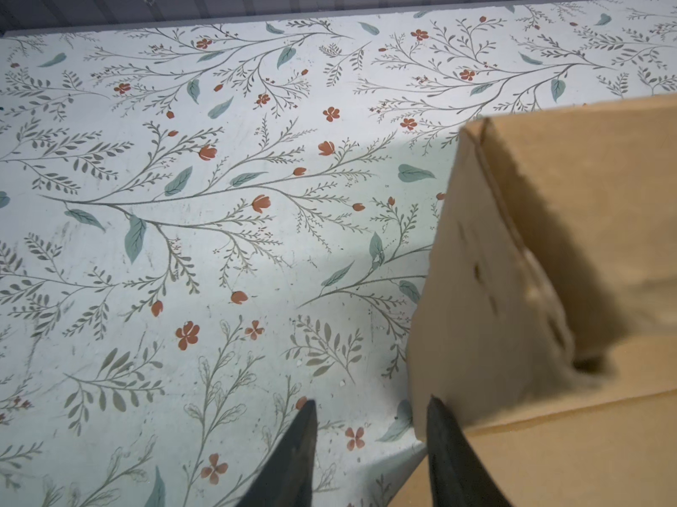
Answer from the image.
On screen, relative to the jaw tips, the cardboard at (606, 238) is higher.
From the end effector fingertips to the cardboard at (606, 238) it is 81 millimetres.
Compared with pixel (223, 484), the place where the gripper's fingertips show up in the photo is higher.
